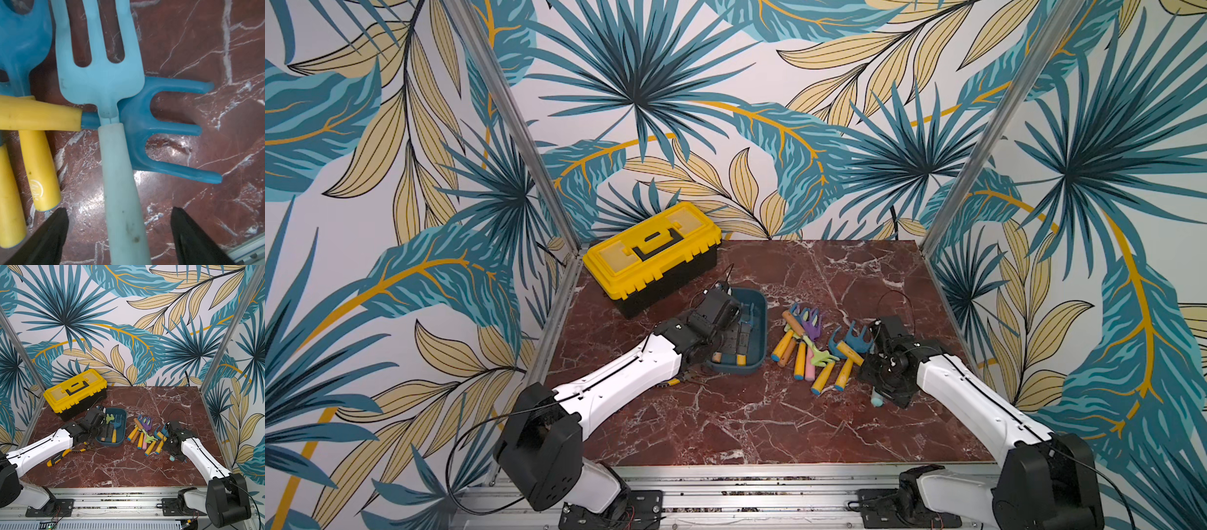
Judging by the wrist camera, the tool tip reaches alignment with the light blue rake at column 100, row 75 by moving up.
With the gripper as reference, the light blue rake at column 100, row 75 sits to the left.
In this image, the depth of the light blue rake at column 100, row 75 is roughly 112 millimetres.
